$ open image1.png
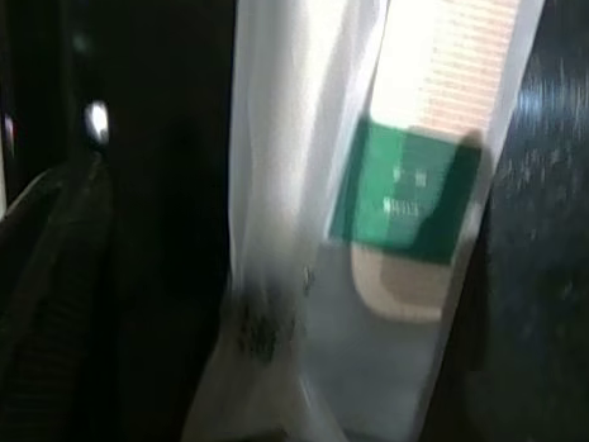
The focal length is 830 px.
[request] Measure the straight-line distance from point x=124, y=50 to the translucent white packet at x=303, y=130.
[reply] They're about 46 mm apart.
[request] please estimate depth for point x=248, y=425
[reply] Approximately 194 mm.
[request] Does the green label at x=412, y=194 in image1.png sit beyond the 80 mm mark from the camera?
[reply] Yes
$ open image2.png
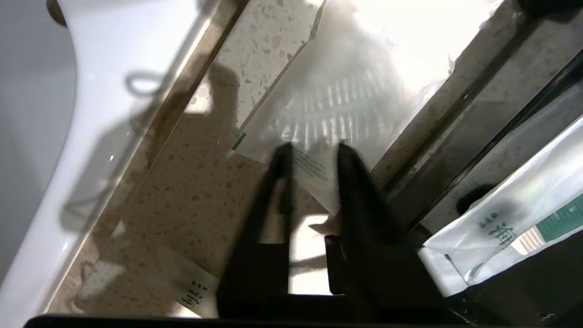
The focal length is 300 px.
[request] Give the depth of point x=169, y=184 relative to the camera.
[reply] Somewhere near 174 mm.
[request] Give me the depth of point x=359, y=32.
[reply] Approximately 151 mm.
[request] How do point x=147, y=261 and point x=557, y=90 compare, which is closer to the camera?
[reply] The nearer one is point x=557, y=90.
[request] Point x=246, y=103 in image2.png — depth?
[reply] Roughly 163 mm.
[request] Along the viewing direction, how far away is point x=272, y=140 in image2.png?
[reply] Roughly 163 mm.
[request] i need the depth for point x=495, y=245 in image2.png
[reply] I'd estimate 141 mm.
